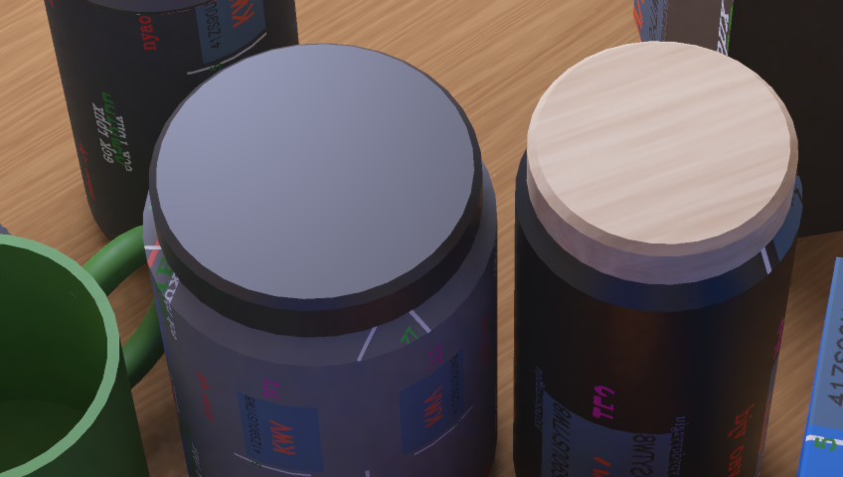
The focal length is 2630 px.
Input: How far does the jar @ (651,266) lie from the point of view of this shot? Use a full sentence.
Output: In camera coordinates, the jar @ (651,266) has a depth of 58.4 centimetres.
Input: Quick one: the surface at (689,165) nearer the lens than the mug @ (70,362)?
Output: Yes.
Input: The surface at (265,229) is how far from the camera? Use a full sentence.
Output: The surface at (265,229) sits 60.9 centimetres from the camera.
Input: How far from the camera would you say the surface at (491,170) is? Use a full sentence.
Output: Seen from the camera, the surface at (491,170) lies at a depth of 77.4 centimetres.
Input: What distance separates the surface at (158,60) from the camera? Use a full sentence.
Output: The surface at (158,60) appears at a camera distance of 67.4 centimetres.
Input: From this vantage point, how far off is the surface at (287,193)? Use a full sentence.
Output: The distance between the lens and the surface at (287,193) is 61.4 centimetres.
